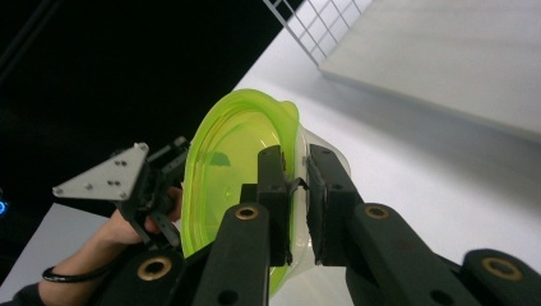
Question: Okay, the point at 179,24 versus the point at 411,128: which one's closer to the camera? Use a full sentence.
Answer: Comparing the point at 179,24 with the point at 411,128, the nearer to the camera is the point at 411,128.

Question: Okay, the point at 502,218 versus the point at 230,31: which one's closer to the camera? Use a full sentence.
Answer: Comparing the point at 502,218 with the point at 230,31, the nearer to the camera is the point at 502,218.

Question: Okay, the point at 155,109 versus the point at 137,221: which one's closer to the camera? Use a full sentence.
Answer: Comparing the point at 155,109 with the point at 137,221, the nearer to the camera is the point at 137,221.

